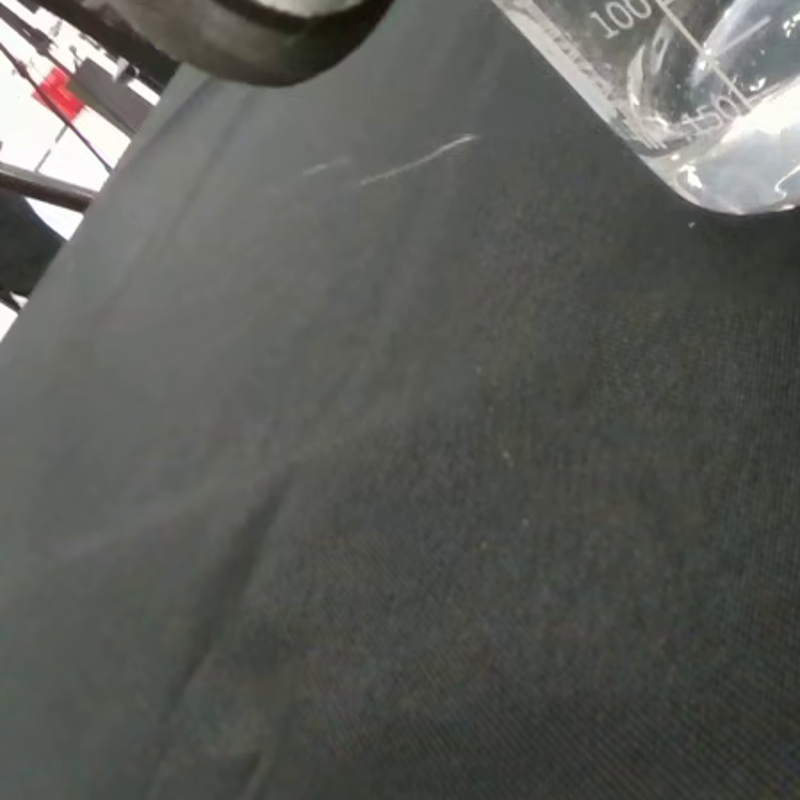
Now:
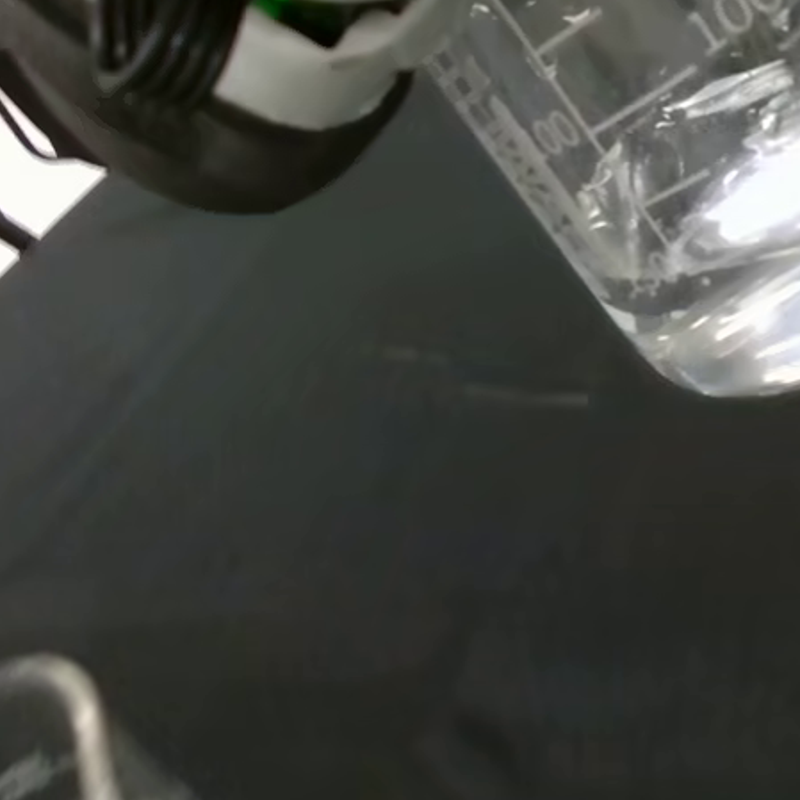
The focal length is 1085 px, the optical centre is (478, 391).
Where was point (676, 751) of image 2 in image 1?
[451, 623]
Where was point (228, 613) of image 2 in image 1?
[98, 549]
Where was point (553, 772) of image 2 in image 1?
[315, 689]
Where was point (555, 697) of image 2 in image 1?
[341, 575]
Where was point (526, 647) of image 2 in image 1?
[329, 511]
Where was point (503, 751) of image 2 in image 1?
[274, 668]
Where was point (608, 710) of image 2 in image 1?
[391, 578]
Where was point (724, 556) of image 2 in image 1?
[561, 303]
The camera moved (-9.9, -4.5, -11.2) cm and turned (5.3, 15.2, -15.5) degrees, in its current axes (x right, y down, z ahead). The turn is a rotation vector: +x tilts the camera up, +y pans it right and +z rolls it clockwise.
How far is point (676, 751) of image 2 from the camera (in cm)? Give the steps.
In image 1: (451, 623)
Lens distortion: small
Corrected for the turn = (451, 623) rotated by (-5.3, -15.2, 15.5) degrees = (71, 687)
Parallax in x = 71 - 676 = -605 px
Pixels from centre = 71 - 478 = -407 px
Depth = (focal length * move right - pixels from centre * move ahead) / parallax = (1085 * (-9.9) - (-407) * (-11.2)) / (-605) = (-10741.5 - 4558.4) / (-605) = -15299.9 / (-605) = 25.3 cm
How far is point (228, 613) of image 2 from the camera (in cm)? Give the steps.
In image 1: (98, 549)
Lens distortion: small
Corrected for the turn = (98, 549) rotated by (-5.3, -15.2, 15.5) degrees = (-324, 515)
Parallax in x = -324 - 228 = -552 px
Pixels from centre = -324 - 478 = -802 px
Depth = (focal length * move right - pixels from centre * move ahead) / parallax = (1085 * (-9.9) - (-802) * (-11.2)) / (-552) = (-10741.5 - 8982.4) / (-552) = -19723.9 / (-552) = 35.7 cm
